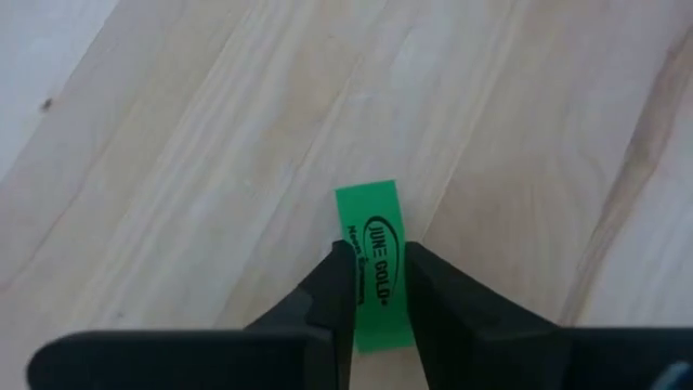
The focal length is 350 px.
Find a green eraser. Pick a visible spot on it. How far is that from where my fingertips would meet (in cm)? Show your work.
Where the fingertips would meet: at (381, 259), depth: about 11.0 cm
Green eraser: at (366, 202), depth: about 9.6 cm
Forward = object depth - fingertip depth = 9.6 - 11.0 = -1.4 cm
Right of the fingertips: about -0.5 cm
Down from the fingertips: about -1.8 cm
Straight-line distance = sqrt(forward^2 + right^2 + down^2) = sqrt((-1.4)^2 + (-0.5)^2 + (-1.8)^2) = 2.3 cm
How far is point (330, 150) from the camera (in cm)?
10.4
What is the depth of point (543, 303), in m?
0.09
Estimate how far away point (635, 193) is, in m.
0.10
